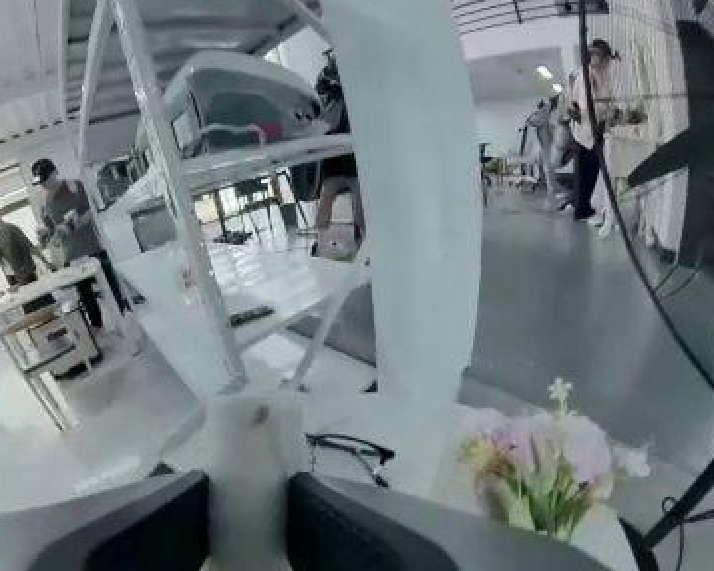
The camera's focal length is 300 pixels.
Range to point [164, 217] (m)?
3.710

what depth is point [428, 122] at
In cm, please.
59.9

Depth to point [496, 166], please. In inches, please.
193.5

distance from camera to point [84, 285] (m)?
2.055

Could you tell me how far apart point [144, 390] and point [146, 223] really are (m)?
3.475

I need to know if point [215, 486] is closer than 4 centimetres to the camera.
no

